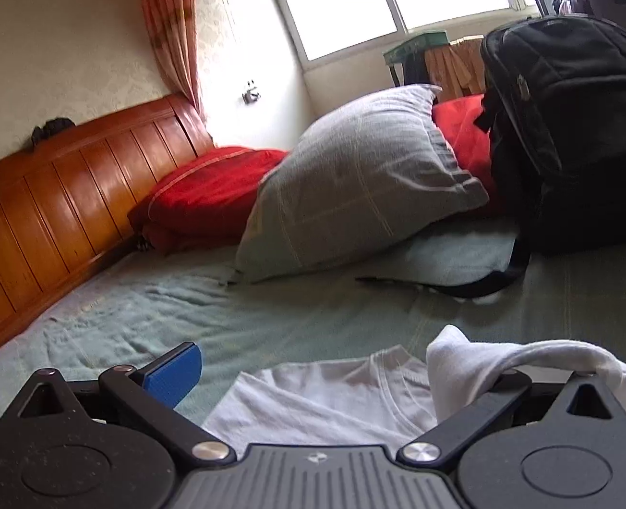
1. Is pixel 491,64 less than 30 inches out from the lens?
Yep
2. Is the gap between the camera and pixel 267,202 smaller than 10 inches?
Nope
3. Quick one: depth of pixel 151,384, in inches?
3.7
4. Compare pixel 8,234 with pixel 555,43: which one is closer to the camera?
pixel 555,43
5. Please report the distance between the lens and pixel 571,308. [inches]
10.9
